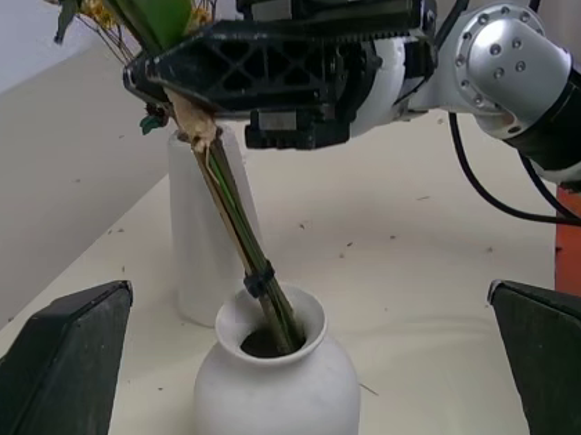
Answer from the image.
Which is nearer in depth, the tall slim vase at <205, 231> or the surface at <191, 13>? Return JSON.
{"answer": "surface at <191, 13>"}
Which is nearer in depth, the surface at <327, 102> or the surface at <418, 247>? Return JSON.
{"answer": "surface at <327, 102>"}
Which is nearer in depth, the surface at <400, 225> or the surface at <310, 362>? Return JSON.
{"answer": "surface at <310, 362>"}
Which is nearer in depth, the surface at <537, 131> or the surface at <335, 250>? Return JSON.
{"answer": "surface at <537, 131>"}
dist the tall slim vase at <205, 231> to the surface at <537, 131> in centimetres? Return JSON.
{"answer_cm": 20.7}
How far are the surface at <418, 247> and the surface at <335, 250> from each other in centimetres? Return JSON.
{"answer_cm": 6.9}
